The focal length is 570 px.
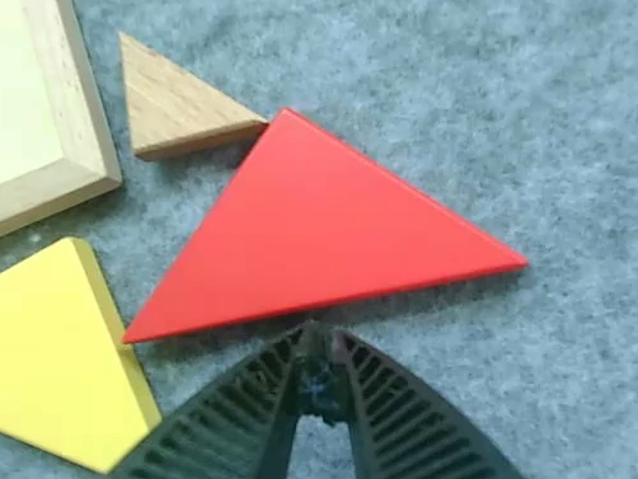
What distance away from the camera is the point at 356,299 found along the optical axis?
13.0 cm

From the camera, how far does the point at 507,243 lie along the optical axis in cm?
13.2

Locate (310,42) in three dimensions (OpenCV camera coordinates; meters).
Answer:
(-0.002, -0.051, 0.149)

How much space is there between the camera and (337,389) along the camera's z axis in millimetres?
113

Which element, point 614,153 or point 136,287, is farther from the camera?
point 136,287

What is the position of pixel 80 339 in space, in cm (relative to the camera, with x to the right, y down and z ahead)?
(-5.6, 2.4, 14.2)

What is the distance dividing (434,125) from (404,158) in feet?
0.036

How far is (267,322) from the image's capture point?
141 mm

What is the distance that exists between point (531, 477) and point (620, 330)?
38 millimetres

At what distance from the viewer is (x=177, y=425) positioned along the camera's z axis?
0.094 meters

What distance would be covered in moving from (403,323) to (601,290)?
0.046m

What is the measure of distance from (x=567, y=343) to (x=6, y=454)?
0.139 m

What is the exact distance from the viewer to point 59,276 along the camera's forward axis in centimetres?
14.5

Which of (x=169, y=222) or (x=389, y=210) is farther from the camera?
(x=169, y=222)

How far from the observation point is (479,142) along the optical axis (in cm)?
13.6

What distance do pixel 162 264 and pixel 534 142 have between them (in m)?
0.097

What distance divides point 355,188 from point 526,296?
47 mm

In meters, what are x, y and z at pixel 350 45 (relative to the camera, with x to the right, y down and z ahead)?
(0.008, -0.050, 0.146)

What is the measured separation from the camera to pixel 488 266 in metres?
0.124

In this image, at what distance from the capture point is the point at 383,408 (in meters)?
0.099
